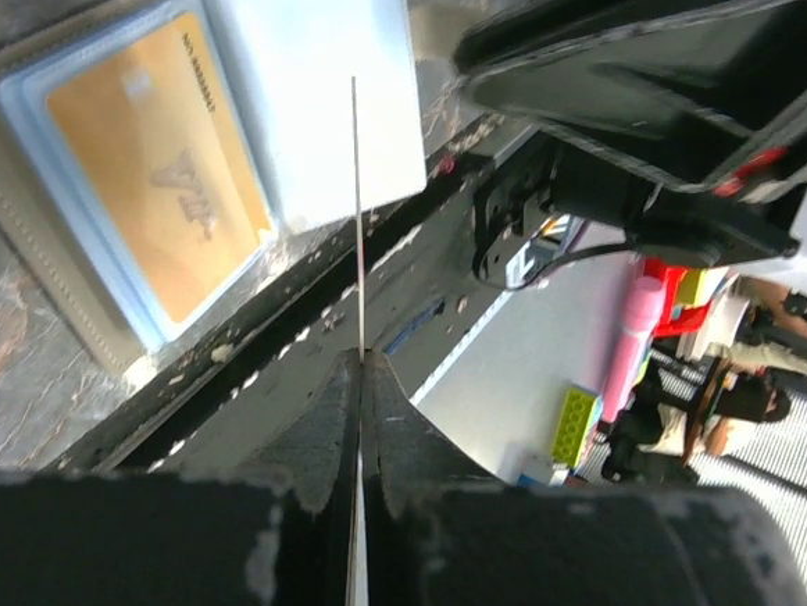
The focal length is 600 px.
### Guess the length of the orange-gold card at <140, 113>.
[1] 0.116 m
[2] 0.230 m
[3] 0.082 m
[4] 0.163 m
3

